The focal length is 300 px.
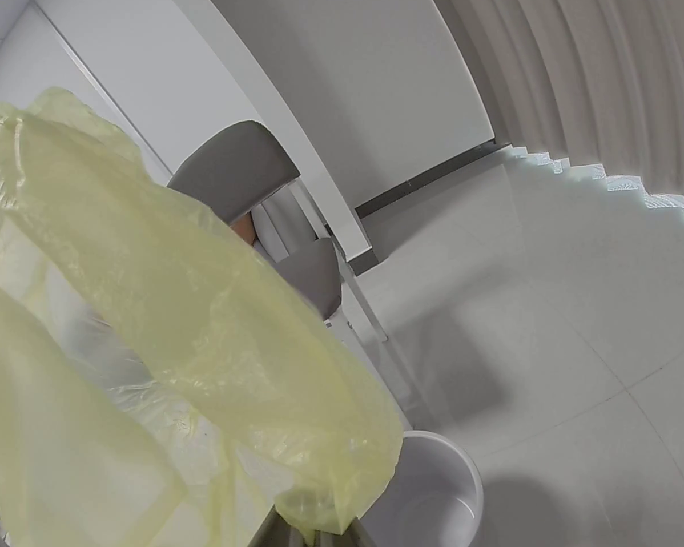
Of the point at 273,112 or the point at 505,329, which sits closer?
the point at 505,329

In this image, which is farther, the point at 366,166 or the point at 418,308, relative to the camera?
the point at 366,166

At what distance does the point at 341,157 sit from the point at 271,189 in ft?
4.306

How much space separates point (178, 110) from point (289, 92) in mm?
715

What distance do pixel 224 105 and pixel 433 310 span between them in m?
1.691

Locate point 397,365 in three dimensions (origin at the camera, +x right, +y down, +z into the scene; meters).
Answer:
(0.175, 0.277, 0.886)

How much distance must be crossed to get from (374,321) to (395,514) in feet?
1.943

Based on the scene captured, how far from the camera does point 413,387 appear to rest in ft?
2.587

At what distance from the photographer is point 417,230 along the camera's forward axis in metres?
1.558

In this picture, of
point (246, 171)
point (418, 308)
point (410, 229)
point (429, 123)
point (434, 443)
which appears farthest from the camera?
point (429, 123)

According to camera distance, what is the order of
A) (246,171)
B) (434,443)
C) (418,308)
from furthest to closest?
1. (418,308)
2. (246,171)
3. (434,443)

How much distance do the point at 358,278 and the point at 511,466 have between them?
3.490ft

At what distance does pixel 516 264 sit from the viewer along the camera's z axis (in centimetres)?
99.3

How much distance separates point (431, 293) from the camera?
1088mm

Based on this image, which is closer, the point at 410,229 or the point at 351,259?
the point at 351,259

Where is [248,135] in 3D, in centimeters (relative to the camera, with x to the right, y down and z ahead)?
(-21.8, -34.5, 69.2)

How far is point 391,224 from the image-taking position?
1.795 meters

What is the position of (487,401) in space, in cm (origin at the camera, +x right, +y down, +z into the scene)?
(36.3, 29.3, 64.4)

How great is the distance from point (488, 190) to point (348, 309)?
1.019 meters

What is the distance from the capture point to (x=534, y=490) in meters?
0.425

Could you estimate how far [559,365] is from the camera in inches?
24.44

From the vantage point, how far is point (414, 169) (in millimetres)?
1988

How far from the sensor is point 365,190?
6.658 ft
